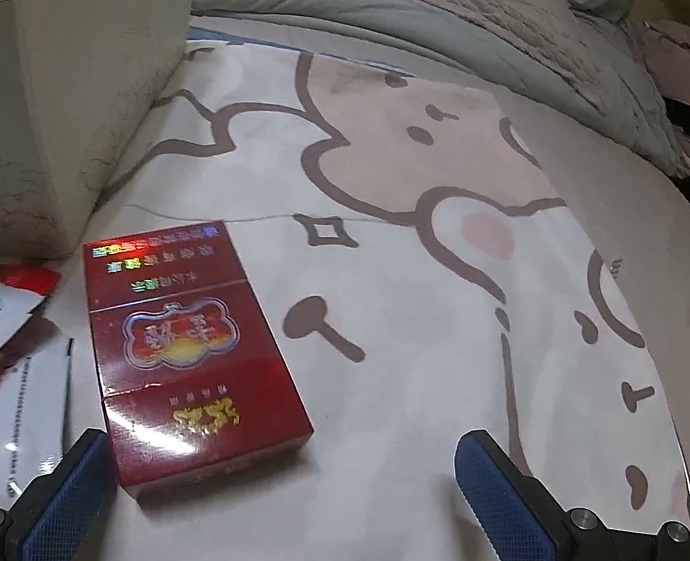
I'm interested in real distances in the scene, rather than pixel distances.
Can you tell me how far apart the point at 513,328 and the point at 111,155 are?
221mm

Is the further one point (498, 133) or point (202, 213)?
point (498, 133)

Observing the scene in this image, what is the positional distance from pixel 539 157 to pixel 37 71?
1.533 feet

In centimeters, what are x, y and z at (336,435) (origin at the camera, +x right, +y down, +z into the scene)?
(-0.2, 5.2, 12.8)

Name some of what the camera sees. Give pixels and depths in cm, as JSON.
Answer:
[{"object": "red cigarette pack", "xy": [182, 352], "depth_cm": 10.7}]

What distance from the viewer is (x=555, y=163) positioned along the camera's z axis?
42.7cm

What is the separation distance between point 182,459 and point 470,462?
7.9 cm

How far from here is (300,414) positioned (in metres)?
0.107

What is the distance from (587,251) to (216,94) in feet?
0.965

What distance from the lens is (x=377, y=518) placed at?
0.112 m

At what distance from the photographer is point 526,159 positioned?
0.336m

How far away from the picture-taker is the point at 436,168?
0.282 meters

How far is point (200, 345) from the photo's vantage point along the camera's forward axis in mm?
110

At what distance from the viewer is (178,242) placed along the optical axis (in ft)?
0.437

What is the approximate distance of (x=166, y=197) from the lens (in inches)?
6.96

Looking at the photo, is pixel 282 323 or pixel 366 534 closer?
pixel 366 534

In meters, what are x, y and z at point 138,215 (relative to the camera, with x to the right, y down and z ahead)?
(-0.092, -0.031, 0.163)

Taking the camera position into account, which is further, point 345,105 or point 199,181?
point 345,105
